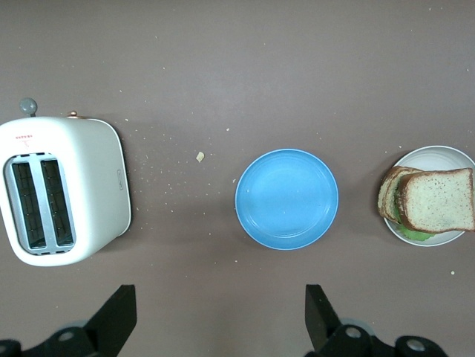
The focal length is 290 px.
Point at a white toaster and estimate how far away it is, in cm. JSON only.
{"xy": [64, 200], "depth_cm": 43.5}
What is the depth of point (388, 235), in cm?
58.8
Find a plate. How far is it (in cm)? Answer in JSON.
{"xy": [286, 190], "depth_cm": 56.9}
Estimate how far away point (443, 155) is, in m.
0.55
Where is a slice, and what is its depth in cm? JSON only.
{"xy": [436, 198], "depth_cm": 50.2}
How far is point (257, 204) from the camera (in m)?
0.57
